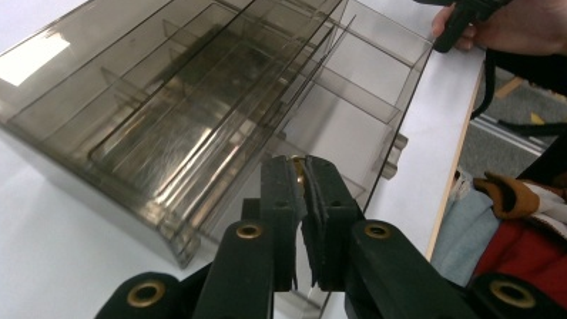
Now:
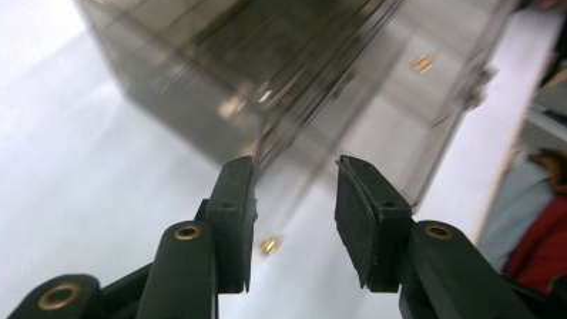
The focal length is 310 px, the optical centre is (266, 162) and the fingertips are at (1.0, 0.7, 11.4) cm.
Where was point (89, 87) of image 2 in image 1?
[5, 173]
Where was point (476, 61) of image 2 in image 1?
[391, 127]
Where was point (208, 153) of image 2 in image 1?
[135, 236]
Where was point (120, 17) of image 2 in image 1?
[5, 123]
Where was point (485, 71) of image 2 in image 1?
[396, 141]
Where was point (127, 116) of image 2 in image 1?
[49, 200]
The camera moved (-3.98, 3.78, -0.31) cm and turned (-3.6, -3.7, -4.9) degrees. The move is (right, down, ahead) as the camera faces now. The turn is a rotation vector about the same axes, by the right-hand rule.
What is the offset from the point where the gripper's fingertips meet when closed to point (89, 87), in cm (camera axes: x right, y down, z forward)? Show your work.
Match in image 1: (5, 173)
Lens distortion: small
Corrected for the turn = (5, 173) rotated by (3.6, 3.7, 4.9) degrees = (38, 133)
Disparity in x = 38 − 89 = -51 px
Pixels from centre = 38 − 266 = -228 px
Depth = (focal length × move right − pixels from centre × move ahead) / disparity = (310 × (-3.98) − (-228) × (-0.31)) / (-51) = (-1233.8 − 70.68) / (-51) = -1304.48 / (-51) = 25.6 cm
Right of the camera = (x − centre x) × depth / focal length = (89 − 266) × 25.6 / 310 = -14.6 cm
Down from the camera = (y − centre y) × depth / focal length = (87 − 162) × 25.6 / 310 = -6.2 cm
Offset = (right, down, depth) − fingertips = (-14.6, -6.2, 25.6) − (1.0, 0.7, 11.4) = (-15.6, -6.9, 14.2) cm
Would closing now pinch that exact spot? no
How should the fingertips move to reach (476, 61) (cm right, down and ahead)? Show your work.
Match in image 1: (391, 127)
Lens distortion: small
Corrected for the turn = (391, 127) rotated by (3.6, 3.7, 4.9) degrees = (420, 118)
Disparity in y = 118 − 61 = 57 px
Pixels from centre = 118 − 162 = -44 px
Depth = (focal length × move down − pixels from centre × move ahead) / disparity = (310 × 3.78 − (-44) × (-0.31)) / 57 = (1171.8 − 13.64) / 57 = 1158.16 / 57 = 20.3 cm
Right of the camera ≈ 13.9 cm
Down from the camera ≈ -6.7 cm
Offset = (right, down, depth) − fingertips = (13.9, -6.7, 20.3) − (1.0, 0.7, 11.4) = (12.9, -7.4, 8.9) cm
Would closing now pinch that exact spot? no
